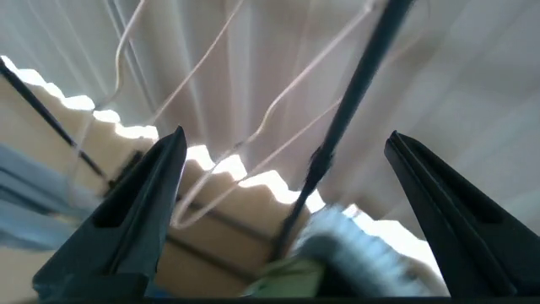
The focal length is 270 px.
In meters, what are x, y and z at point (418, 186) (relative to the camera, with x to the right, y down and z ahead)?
(0.088, 0.019, 0.160)

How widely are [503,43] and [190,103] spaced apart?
890mm

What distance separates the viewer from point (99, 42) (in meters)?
0.88

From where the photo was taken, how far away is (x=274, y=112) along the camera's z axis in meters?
0.88

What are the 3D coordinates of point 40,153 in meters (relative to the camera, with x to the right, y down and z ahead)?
(-0.951, -0.001, 1.125)

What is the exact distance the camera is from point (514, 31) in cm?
50.4

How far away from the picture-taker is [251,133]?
3.344 feet

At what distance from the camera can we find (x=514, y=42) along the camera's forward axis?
1.699 feet

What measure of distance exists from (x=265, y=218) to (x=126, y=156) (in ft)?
2.10

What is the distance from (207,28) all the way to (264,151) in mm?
525

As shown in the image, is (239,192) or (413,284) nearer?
(413,284)

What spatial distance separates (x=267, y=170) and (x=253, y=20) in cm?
65.0

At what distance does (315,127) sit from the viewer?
33.95 inches

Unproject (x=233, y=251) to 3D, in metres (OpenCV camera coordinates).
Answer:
(-0.133, 0.365, 1.024)

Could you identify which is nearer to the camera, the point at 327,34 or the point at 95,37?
the point at 327,34

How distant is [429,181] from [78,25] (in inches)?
42.38

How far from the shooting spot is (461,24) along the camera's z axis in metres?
0.52

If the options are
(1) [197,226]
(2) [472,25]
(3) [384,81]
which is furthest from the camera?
(1) [197,226]

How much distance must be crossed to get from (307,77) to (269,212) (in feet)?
1.93

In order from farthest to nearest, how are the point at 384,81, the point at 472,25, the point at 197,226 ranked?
the point at 197,226 → the point at 384,81 → the point at 472,25

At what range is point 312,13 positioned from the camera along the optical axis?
0.58 metres

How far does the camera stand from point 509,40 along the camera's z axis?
0.52 metres
